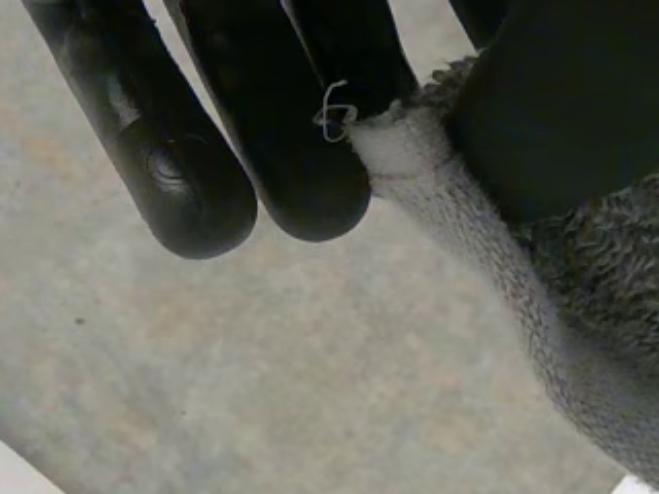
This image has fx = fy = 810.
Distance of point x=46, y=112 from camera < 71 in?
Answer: yes
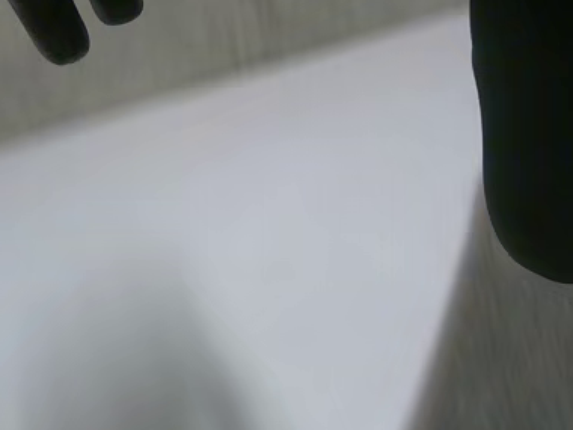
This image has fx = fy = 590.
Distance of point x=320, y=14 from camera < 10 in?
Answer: no
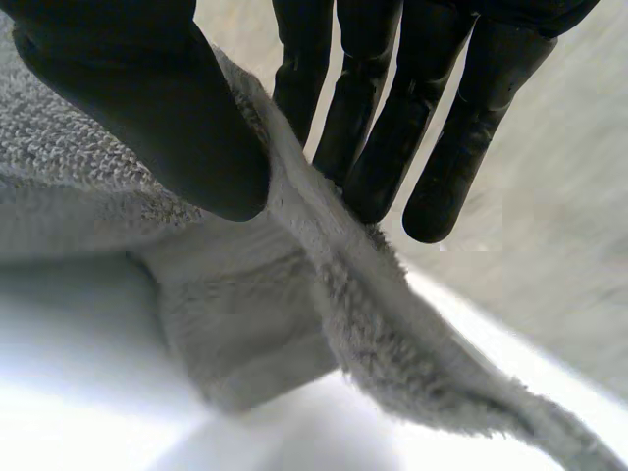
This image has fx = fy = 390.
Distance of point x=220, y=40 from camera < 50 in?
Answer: yes
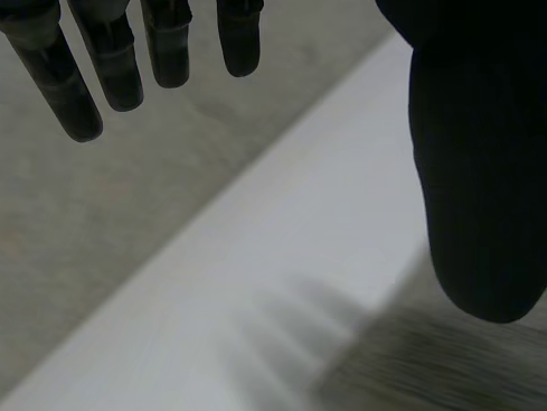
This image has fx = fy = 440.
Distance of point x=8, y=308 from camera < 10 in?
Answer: no
